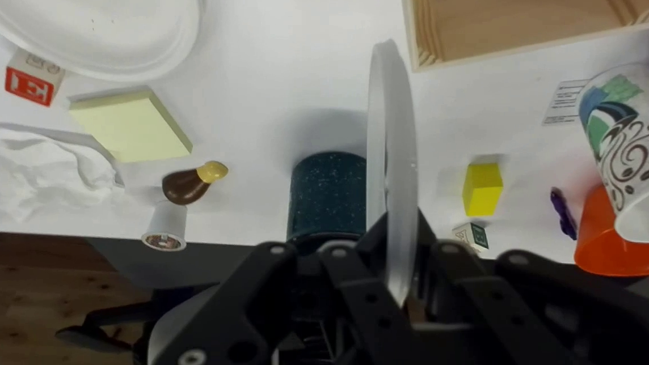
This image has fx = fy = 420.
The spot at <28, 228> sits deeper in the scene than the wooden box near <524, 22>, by 32.3cm.
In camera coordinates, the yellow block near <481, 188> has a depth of 43.2cm.
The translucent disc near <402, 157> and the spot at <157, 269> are 131.2cm apart.
